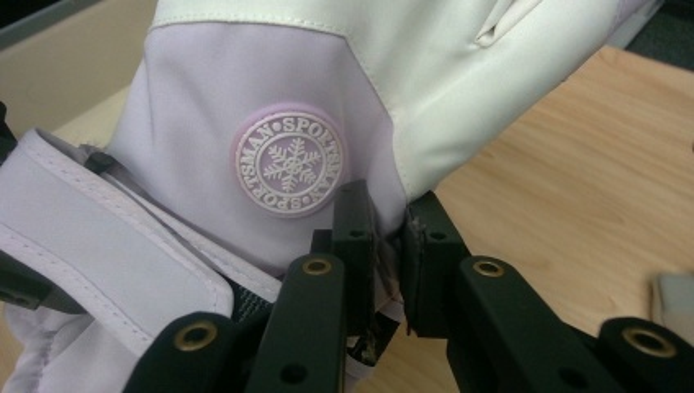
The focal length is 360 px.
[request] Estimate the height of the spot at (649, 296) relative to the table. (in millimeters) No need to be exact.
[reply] 0 millimeters.
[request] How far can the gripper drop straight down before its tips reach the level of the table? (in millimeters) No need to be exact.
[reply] 131 millimeters.
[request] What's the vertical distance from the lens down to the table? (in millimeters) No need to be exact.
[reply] 231 millimeters.
